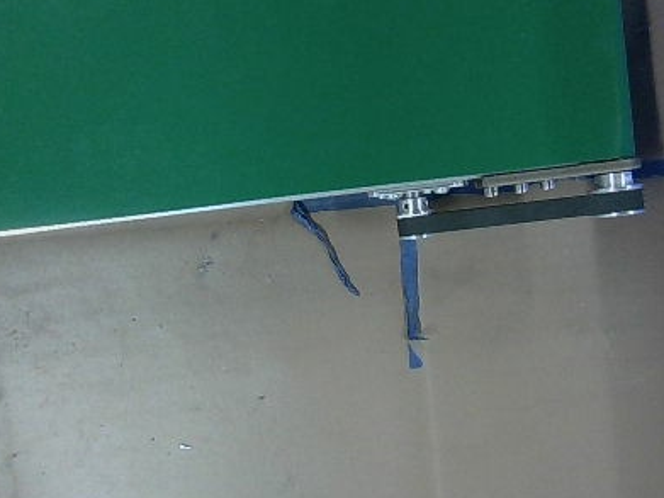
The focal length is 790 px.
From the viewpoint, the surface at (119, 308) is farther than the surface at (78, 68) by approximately 0.075 meters.
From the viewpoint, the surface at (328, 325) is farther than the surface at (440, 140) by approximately 0.078 meters.
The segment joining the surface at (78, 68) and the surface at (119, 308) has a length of 0.142 meters.
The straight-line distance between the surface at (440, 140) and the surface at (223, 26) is 0.117 meters.
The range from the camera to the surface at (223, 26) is 0.384 meters.
